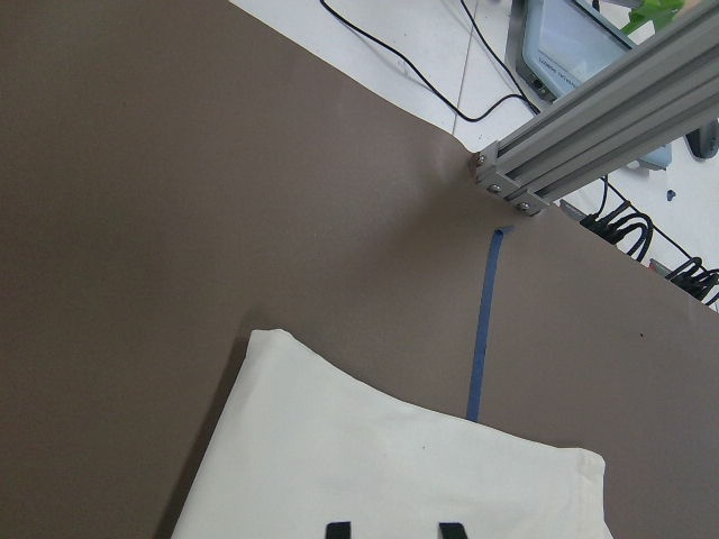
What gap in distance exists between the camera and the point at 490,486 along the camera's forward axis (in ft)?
1.138

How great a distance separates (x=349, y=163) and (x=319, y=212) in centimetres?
5.0

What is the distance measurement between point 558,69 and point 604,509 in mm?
557

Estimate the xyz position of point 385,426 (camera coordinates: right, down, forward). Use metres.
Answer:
(0.016, 0.095, 0.321)

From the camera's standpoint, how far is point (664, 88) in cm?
31.1

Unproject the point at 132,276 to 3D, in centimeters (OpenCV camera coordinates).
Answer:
(-11.9, 0.2, 27.4)

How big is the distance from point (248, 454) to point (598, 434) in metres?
0.287

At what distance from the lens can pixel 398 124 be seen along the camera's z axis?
1.333 feet

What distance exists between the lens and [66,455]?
236mm

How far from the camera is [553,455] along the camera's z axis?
0.383 metres

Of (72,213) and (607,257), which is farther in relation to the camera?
(607,257)

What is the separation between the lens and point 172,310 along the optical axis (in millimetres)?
279

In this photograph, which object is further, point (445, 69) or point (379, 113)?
point (445, 69)

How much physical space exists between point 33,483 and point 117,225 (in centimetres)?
12.9

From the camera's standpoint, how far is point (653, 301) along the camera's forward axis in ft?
1.675

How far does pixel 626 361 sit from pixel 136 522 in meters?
0.406

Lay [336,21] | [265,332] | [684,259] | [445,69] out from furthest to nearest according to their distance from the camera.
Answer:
1. [684,259]
2. [445,69]
3. [336,21]
4. [265,332]

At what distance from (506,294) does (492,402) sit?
0.286 feet

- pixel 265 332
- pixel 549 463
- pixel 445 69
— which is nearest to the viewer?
pixel 265 332

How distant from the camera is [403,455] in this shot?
32.1 centimetres

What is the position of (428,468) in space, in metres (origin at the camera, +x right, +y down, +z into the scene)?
(0.043, 0.123, 0.327)

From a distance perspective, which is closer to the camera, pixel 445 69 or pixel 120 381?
pixel 120 381

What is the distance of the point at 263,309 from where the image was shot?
305 mm
